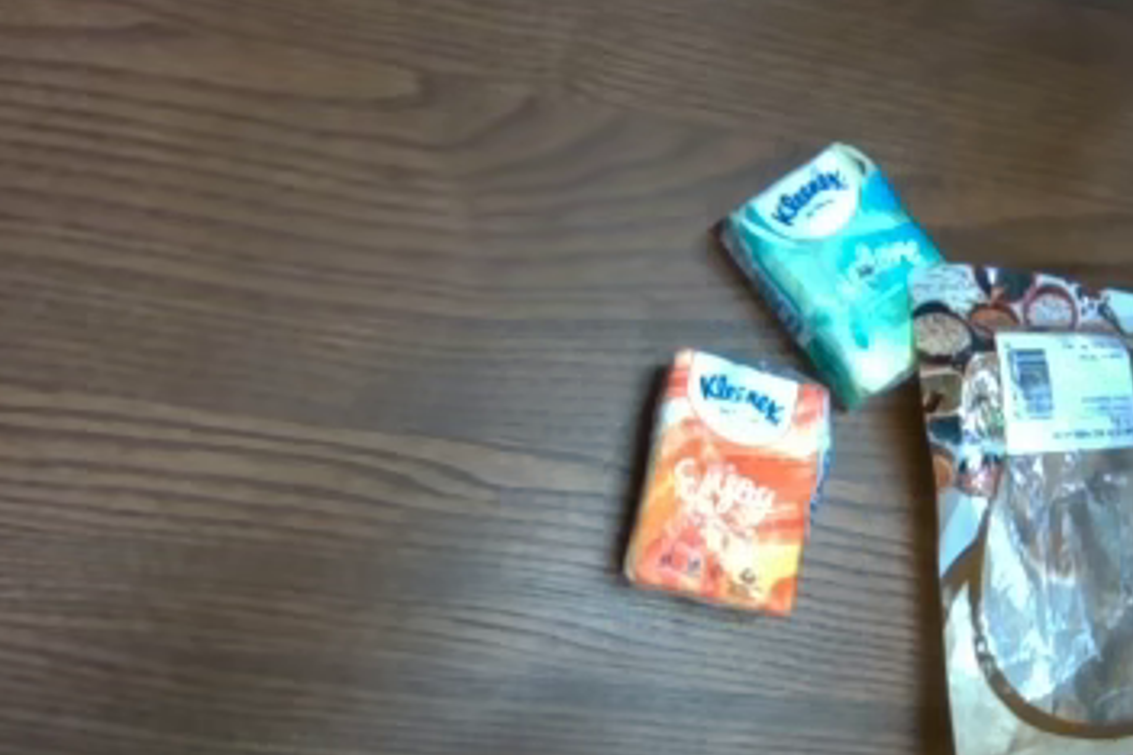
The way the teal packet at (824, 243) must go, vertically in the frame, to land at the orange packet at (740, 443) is down.
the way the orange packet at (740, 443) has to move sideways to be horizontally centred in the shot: left.
